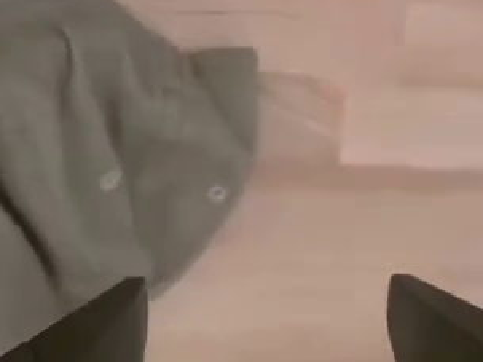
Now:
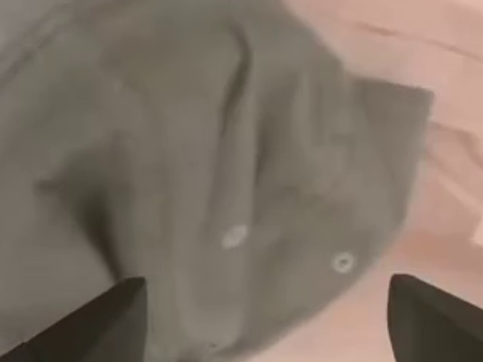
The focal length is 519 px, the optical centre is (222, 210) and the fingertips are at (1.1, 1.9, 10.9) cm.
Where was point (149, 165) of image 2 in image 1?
[16, 135]
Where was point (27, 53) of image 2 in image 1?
out of view
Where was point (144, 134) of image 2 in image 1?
[5, 112]
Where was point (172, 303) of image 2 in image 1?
[75, 245]
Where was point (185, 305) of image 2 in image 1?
[87, 245]
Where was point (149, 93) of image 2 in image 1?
out of view
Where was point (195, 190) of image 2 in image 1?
[58, 145]
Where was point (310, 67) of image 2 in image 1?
[128, 46]
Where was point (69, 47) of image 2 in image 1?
out of view
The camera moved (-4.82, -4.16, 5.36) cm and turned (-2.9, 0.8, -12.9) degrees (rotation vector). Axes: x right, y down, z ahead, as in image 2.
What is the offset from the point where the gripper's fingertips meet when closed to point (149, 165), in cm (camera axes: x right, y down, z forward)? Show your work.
Same point in image 1: (16, 135)
Lens distortion: small
Without the rotation = (16, 135) rotated by (2.9, -0.8, 12.9) degrees = (31, 62)
Disparity in x = 31 − 149 = -118 px
Pixels from centre = 31 − 222 = -191 px
Depth = (focal length × move right − pixels from centre × move ahead) / disparity = (519 × (-4.82) − (-191) × 5.36) / (-118) = (-2501.58 − (-1023.76)) / (-118) = -1477.82 / (-118) = 12.5 cm
Right of the camera = (x − centre x) × depth / focal length = (149 − 222) × 12.5 / 519 = -1.8 cm
Down from the camera = (y − centre y) × depth / focal length = (165 − 210) × 12.5 / 519 = -1.1 cm
From the fingertips = (right, down, depth) − fingertips = (-1.8, -1.1, 12.5) − (1.1, 1.9, 10.9) = (-2.9, -3.0, 1.6) cm
If I closed now, would that point be between the fingertips? no
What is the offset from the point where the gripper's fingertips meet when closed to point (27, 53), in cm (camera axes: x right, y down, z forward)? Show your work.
Same point in image 1: out of view, so can't triangulate
Depth by eye ≈ 10.8 cm
Right of the camera = (x − centre x) × depth / focal length = (27 − 222) × 10.8 / 519 = -4.1 cm
Down from the camera = (y − centre y) × depth / focal length = (53 − 210) × 10.8 / 519 = -3.3 cm
From the fingertips = (right, down, depth) − fingertips = (-4.1, -3.3, 10.8) − (1.1, 1.9, 10.9) = (-5.2, -5.2, -0.1) cm
If I closed now, would that point be between the fingertips? no
